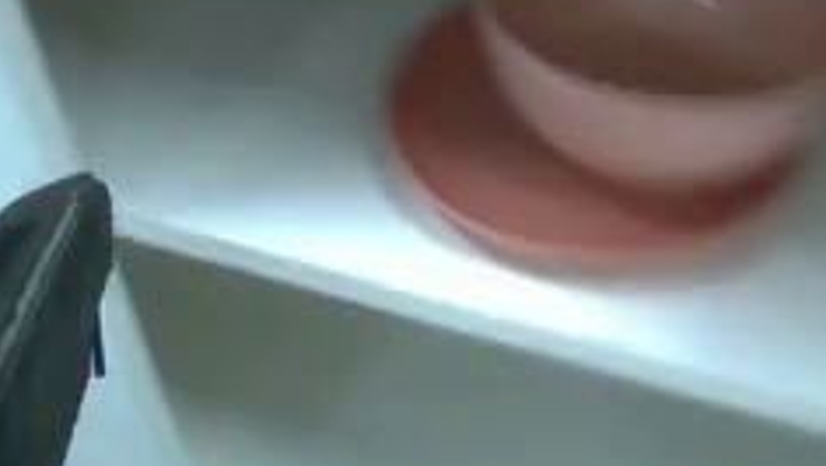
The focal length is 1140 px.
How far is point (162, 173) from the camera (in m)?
0.478
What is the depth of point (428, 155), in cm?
46.2
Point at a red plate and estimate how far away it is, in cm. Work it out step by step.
Pixel: (533, 208)
Edges: (394, 90), (721, 243)
Apparent size = √((721 - 394)² + (243 - 90)²) = 361 px
True size ≈ 15.1 cm
Depth = focal length × true size / apparent size = 1140 × 15.1 / 361 = 47.7 cm
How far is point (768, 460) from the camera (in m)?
0.708
